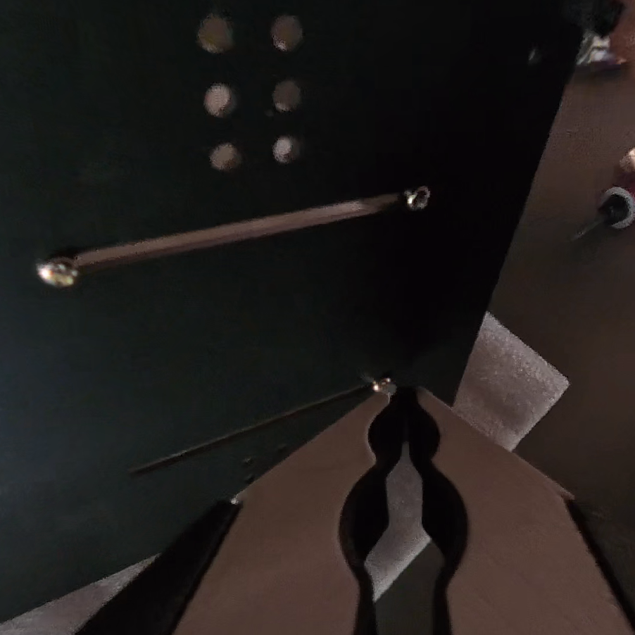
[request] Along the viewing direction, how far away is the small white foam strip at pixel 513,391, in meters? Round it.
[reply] 0.20
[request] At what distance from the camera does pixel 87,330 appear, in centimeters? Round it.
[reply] 10
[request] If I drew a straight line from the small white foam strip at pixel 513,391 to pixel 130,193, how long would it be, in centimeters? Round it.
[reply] 15
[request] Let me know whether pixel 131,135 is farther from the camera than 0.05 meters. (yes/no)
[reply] yes
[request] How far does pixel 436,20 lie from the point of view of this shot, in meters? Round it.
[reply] 0.10
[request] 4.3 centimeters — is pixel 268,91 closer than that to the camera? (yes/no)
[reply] no
